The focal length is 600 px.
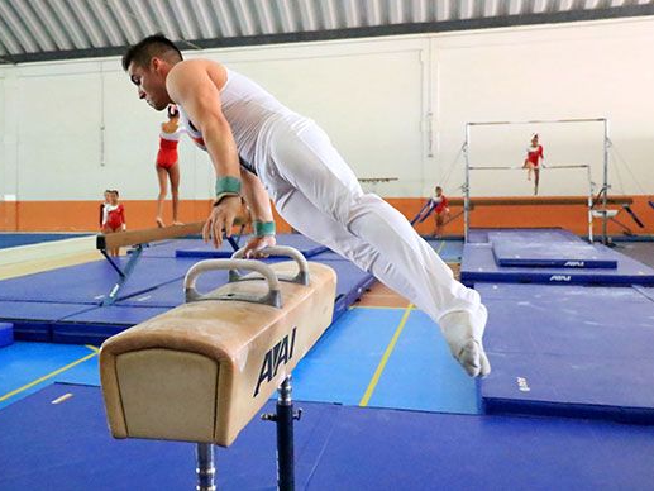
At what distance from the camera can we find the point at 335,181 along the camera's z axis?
186 cm

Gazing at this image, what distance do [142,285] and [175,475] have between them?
146 inches

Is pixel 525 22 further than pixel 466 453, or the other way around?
pixel 525 22

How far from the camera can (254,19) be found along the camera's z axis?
475 inches

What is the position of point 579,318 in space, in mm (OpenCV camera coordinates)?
(1619, 465, 3843)

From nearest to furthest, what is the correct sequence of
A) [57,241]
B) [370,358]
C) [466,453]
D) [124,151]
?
[466,453] → [370,358] → [57,241] → [124,151]

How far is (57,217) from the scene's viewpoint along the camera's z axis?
45.6 feet

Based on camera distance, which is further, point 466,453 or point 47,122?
point 47,122

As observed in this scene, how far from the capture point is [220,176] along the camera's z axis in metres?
1.83

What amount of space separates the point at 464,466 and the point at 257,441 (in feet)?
2.58

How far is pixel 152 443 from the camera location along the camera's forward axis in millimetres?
2290

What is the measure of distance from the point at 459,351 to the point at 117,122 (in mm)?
13244

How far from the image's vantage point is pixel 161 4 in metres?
11.7

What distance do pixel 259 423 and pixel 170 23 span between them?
37.1 feet

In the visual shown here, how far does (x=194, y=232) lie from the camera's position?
12.5ft

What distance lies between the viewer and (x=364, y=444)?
2.23m

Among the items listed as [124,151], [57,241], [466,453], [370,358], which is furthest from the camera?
[124,151]

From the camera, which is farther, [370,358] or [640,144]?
[640,144]

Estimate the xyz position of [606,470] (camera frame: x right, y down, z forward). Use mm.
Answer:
(922, 740, 1980)

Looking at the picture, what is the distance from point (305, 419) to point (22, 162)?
544 inches

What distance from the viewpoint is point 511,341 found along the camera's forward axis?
3291 mm

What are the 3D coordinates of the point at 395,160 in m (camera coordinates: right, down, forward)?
(1.38, -1.72, 12.09)

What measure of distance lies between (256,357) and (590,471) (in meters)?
1.33
